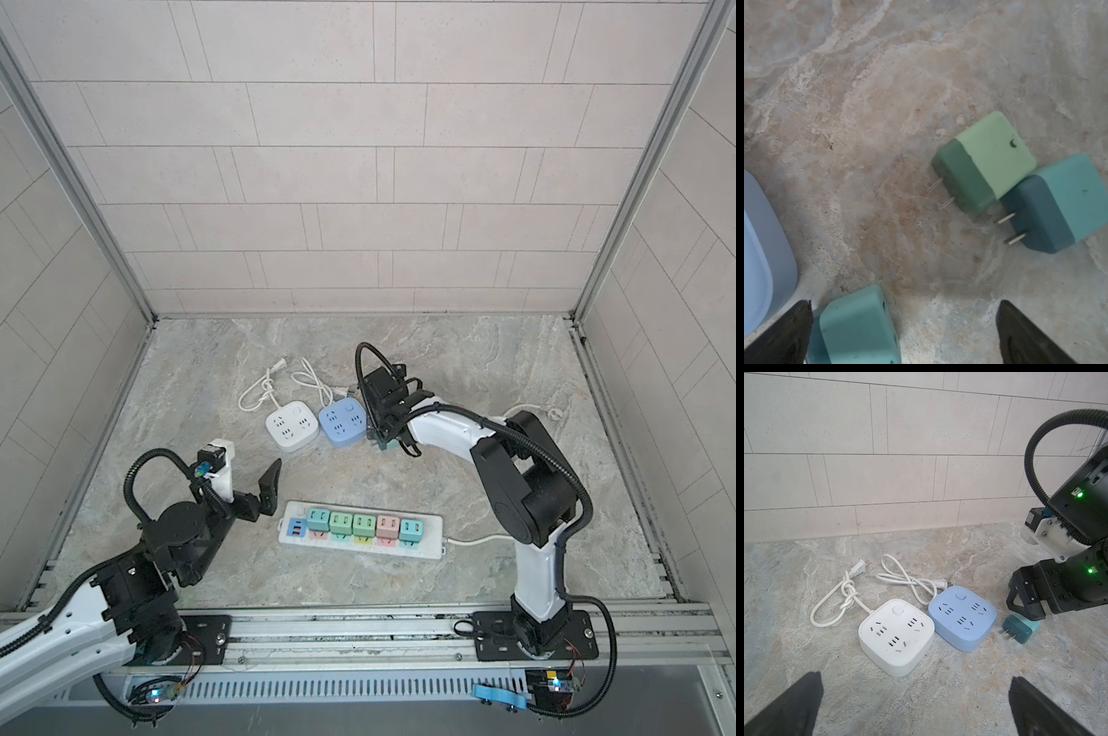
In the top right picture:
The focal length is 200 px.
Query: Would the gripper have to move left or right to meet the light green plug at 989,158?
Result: Right!
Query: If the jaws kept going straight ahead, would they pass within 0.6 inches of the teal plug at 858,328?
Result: no
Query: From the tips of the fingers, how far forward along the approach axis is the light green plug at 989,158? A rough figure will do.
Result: Around 2 inches to go.
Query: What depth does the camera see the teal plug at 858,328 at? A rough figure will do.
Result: That's 4 inches.
